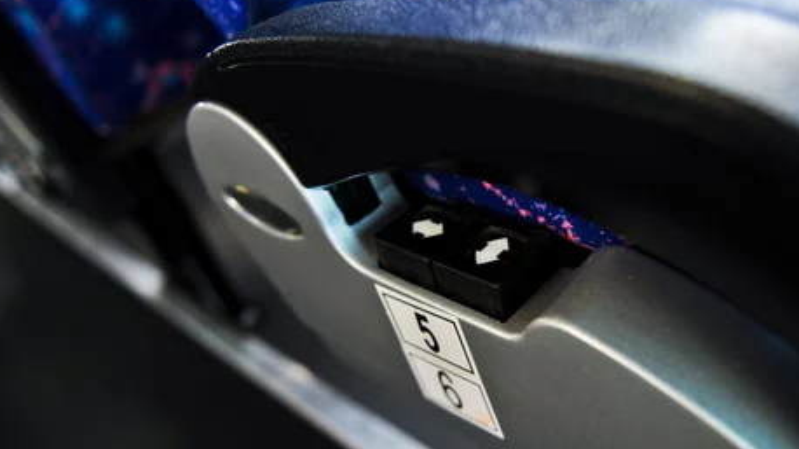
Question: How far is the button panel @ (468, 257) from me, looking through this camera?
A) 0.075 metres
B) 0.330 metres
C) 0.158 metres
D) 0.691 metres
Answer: B

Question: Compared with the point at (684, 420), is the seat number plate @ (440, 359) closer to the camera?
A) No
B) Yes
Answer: A

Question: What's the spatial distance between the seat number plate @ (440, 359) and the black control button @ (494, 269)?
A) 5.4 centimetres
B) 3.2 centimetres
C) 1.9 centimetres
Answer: A

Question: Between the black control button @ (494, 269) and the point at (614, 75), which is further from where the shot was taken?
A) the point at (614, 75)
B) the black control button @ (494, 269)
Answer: B

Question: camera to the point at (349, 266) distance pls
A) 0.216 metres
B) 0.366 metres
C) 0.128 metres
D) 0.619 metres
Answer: B

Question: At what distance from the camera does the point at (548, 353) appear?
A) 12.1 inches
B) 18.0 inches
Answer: A

